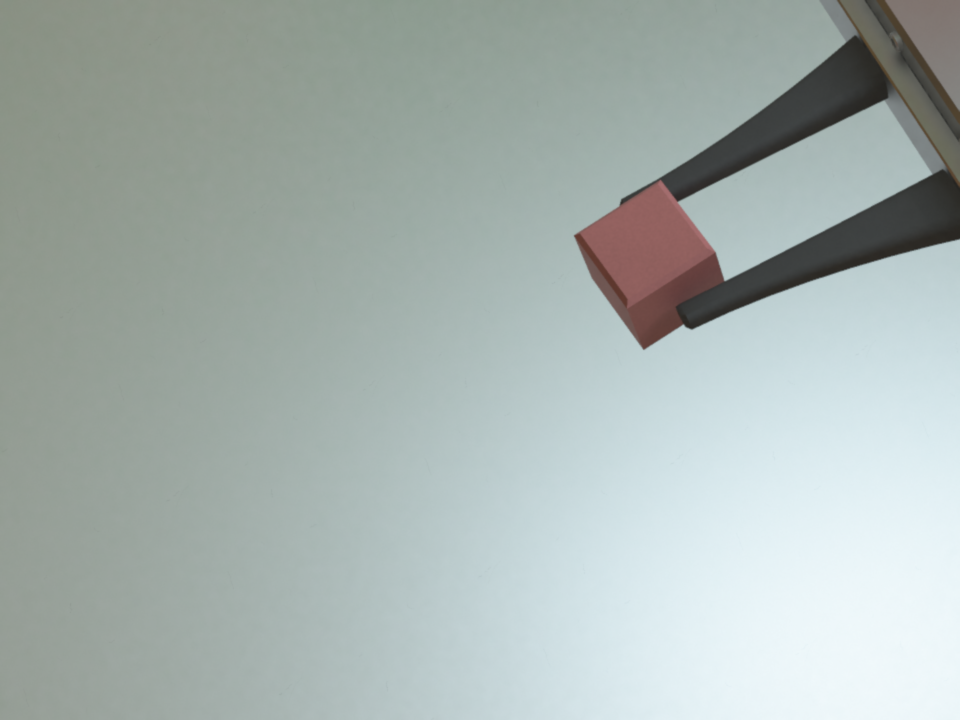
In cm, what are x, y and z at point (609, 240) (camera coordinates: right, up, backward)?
(3.1, 2.8, -52.9)

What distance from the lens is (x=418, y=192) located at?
166.0cm

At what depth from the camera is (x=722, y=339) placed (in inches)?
64.09

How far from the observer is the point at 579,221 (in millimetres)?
1655

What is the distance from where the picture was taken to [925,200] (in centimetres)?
52.2

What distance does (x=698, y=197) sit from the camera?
5.458 ft

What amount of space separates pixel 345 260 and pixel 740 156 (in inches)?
43.79

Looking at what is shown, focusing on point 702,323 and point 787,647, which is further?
point 787,647

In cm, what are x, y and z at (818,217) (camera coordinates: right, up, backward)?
(25.1, 10.6, -166.1)

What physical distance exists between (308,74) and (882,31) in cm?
117.9

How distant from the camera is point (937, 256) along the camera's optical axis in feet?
5.42

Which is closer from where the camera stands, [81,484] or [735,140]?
[735,140]

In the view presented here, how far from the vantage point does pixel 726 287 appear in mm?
526

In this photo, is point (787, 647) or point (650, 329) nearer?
point (650, 329)

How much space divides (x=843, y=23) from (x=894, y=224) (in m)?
0.06

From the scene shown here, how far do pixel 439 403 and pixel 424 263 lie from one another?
0.11m

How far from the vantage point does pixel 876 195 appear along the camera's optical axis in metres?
1.67

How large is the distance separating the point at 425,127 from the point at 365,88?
0.06 m

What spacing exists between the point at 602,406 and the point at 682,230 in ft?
3.57

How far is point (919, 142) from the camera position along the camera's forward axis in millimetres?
536

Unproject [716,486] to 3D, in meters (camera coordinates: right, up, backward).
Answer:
(0.168, -0.090, -1.592)
